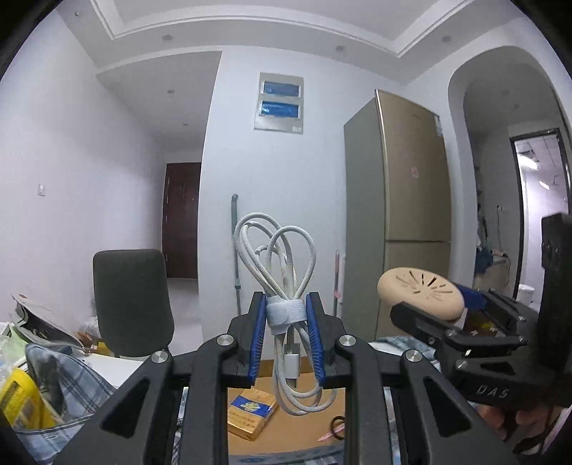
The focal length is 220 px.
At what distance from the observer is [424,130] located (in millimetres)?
970

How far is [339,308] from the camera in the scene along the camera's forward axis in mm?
1470

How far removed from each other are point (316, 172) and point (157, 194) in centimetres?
313.0

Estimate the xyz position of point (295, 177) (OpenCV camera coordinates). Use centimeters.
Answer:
(6.0, -40.7, 136.9)

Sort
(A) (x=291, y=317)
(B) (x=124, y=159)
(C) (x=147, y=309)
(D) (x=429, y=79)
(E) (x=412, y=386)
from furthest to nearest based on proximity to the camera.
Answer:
(B) (x=124, y=159), (D) (x=429, y=79), (C) (x=147, y=309), (A) (x=291, y=317), (E) (x=412, y=386)

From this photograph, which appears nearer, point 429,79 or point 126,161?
point 429,79

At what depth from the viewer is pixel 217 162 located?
1.27 metres

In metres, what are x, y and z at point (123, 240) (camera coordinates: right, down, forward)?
(-2.038, -0.008, 2.222)

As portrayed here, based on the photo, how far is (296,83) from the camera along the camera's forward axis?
1316mm

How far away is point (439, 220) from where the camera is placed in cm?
101.4

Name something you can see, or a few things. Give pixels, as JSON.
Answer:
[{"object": "yellow package", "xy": [14, 400]}, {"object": "coiled white cable", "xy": [282, 285]}]

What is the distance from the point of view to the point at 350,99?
4.623ft

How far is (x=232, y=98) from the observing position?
1.25 m

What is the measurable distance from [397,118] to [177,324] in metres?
2.62

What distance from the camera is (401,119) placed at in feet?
3.07

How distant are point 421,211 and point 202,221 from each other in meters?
1.25

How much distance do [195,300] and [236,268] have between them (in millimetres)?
1929

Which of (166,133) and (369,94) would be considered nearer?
(369,94)
